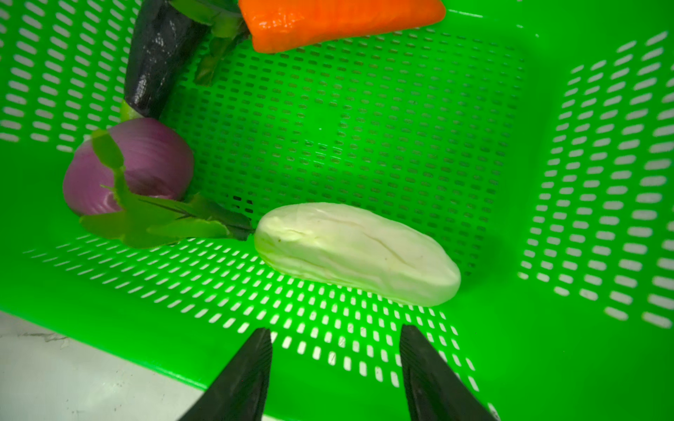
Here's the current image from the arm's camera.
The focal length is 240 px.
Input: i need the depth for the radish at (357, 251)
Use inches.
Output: 5.5 inches
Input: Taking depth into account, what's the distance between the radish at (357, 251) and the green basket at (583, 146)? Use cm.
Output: 14.3 centimeters
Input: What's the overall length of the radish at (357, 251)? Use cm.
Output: 12.6 centimeters
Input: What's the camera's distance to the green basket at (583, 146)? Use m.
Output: 0.136 meters
